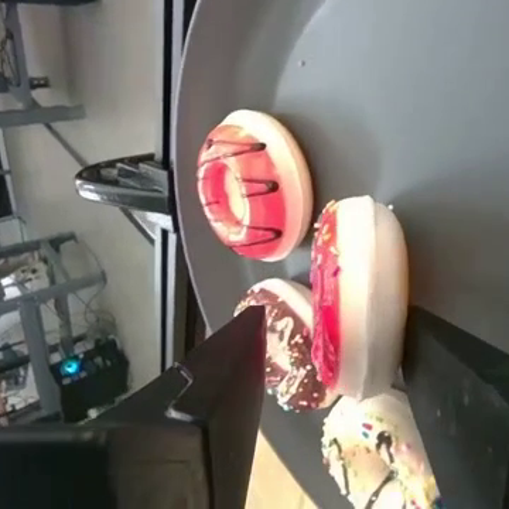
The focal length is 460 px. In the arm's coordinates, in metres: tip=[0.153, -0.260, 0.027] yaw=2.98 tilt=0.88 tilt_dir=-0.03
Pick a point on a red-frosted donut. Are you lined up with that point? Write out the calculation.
Red-frosted donut: at (357, 290)
Where the gripper would land, going straight down: (341, 330)
Error right in the image ≈ 0.004 m
Error up in the image ≈ 0.013 m
Image right, in the arm's axes = (cos(yaw), sin(yaw)) = (cos(2.98), sin(2.98)) = (-0.987, 0.161)
Image up, in the arm's axes = (-sin(yaw), cos(yaw)) = (-0.161, -0.987)
Move = error right * image right + error up * image up = 0.004 * (-0.987, 0.161) + 0.013 * (-0.161, -0.987) = (-0.006, -0.012) m
New position = tip + move = (0.153, -0.260) + (-0.006, -0.012) = (0.147, -0.272) m
Distance to move = sqrt((-0.006)^2 + (-0.012)^2) = 0.013 m
Lined up (within 0.02 m)? 0.013 < 0.02, so yes
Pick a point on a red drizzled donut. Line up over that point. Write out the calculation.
Red drizzled donut: at (255, 184)
Where the gripper would land, going straight down: (341, 330)
Error right in the image ≈ -0.048 m
Error up in the image ≈ 0.022 m
Image right, in the arm's axes = (cos(yaw), sin(yaw)) = (cos(2.98), sin(2.98)) = (-0.987, 0.161)
Image up, in the arm's axes = (-sin(yaw), cos(yaw)) = (-0.161, -0.987)
Move = error right * image right + error up * image up = -0.048 * (-0.987, 0.161) + 0.022 * (-0.161, -0.987) = (0.044, -0.029) m
New position = tip + move = (0.153, -0.260) + (0.044, -0.029) = (0.197, -0.289) m
Distance to move = sqrt(0.044^2 + (-0.029)^2) = 0.053 m
Already lined up (within 0.02 m)? 0.053 >= 0.02, so no
